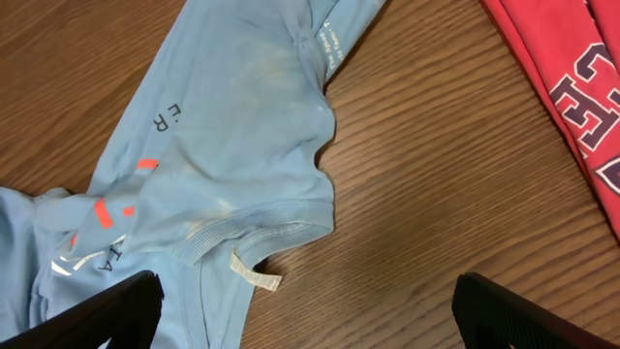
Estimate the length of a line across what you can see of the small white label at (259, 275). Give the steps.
Actual span ≈ 4.7 cm
Opposite edges: (231, 259), (278, 286)
Apparent span = √((278 - 231)² + (286 - 259)²) = 54 px
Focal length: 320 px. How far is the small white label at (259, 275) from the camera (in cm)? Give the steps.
Depth = focal length · actual span / apparent span = 320 · 4.7 / 54 = 27.9 cm
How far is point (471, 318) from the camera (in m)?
0.09
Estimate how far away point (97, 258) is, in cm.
28.0
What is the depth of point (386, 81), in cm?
26.7
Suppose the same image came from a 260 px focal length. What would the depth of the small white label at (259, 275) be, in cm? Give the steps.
Depth = focal length · actual span / apparent span = 260 · 4.7 / 54 = 22.6 cm
